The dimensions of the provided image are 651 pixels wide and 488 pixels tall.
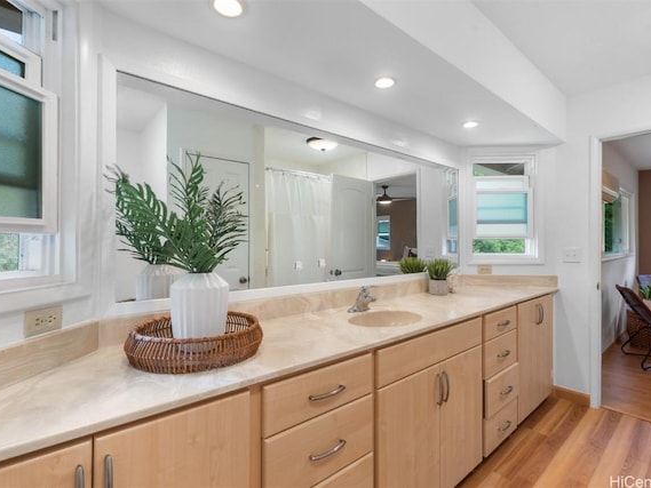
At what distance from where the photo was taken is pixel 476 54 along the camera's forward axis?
1596 millimetres

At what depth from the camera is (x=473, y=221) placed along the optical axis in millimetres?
2690

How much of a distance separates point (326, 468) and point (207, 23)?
1.60 m

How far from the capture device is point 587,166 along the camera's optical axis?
2.38m

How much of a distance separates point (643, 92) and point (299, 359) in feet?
9.46

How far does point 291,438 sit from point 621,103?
118 inches

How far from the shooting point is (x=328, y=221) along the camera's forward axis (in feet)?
6.92

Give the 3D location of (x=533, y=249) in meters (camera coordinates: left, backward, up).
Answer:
(-1.71, -2.63, -0.05)

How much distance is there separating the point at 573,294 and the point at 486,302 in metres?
1.07

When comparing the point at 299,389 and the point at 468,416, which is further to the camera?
the point at 468,416

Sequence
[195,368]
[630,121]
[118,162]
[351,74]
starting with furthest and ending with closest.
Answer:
[630,121] → [351,74] → [118,162] → [195,368]

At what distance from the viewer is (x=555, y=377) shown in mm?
2521

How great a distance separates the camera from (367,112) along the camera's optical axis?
6.49 feet

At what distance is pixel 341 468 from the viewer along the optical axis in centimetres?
111

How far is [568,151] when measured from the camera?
8.11 feet

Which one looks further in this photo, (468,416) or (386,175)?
(386,175)

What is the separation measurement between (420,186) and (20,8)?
7.56ft

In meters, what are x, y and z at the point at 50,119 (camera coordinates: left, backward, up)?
(0.83, -1.03, 0.38)

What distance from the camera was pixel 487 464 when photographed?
1775 millimetres

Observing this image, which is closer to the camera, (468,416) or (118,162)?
(118,162)

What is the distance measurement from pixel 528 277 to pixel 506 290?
0.38 m

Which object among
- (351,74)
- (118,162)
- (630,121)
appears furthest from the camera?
(630,121)

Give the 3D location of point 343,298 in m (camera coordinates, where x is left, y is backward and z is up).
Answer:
(-0.11, -1.89, -0.31)
